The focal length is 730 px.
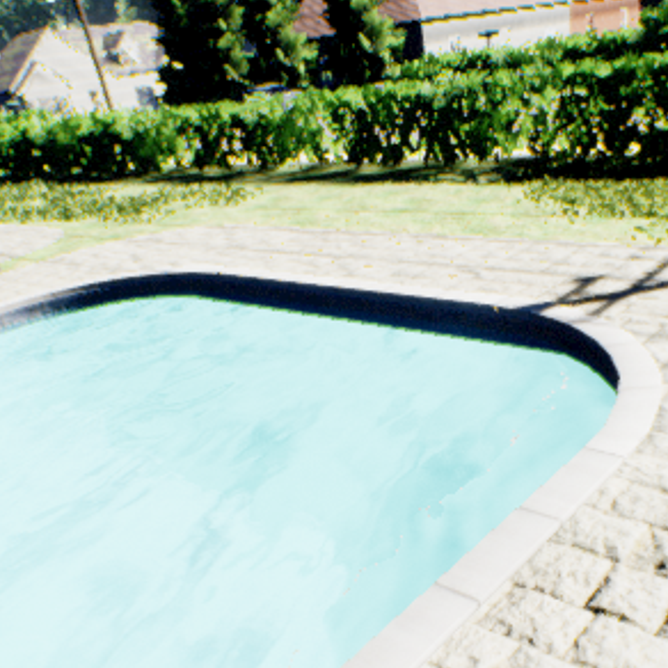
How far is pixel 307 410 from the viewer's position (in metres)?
11.3

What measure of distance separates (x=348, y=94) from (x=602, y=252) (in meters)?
11.1

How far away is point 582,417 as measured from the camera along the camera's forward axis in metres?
7.31

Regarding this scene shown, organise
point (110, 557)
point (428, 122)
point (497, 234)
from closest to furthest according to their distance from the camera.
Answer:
point (110, 557), point (497, 234), point (428, 122)

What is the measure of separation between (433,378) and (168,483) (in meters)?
5.17

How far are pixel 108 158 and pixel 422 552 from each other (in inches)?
876

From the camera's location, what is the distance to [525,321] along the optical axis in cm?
779

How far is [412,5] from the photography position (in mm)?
42012

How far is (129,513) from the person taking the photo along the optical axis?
36.6 feet

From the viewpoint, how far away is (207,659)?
7619 millimetres

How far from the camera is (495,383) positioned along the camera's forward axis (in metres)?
8.40

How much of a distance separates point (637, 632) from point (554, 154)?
14.4 meters

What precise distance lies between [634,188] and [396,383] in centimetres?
569

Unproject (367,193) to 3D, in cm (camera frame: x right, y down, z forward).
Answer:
(79, -282, 1634)

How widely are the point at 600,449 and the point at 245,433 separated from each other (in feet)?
28.6

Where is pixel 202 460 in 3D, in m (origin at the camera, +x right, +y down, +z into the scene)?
(-2.19, 2.21, 12.60)

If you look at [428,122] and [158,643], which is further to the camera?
[428,122]

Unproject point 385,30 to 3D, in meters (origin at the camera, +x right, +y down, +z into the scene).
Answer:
(3.01, -15.27, 42.00)

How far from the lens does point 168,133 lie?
26.4m

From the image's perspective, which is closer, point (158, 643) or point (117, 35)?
point (158, 643)

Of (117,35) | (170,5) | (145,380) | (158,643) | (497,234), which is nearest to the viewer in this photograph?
(158,643)

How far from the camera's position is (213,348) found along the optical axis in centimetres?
1239

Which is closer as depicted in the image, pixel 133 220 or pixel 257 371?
pixel 257 371
